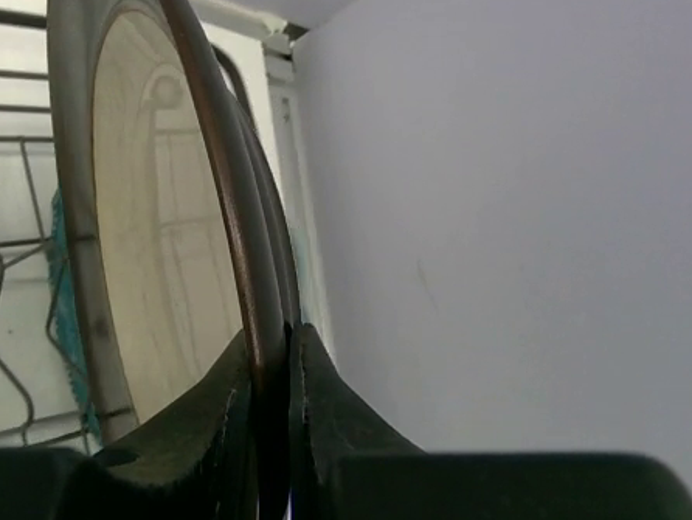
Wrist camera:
Is pixel [519, 238] farther from the camera than pixel [407, 376]? Answer yes or no.
=> No
Estimate, in the real 3D scene, the distance from pixel [163, 154] to pixel [269, 152]. Roughly is fine. Don't use digits.
=> Thirty-one centimetres
Estimate how far from the lens pixel [101, 103] is. Roughly is fine. Don't use digits.
=> Twenty-two centimetres
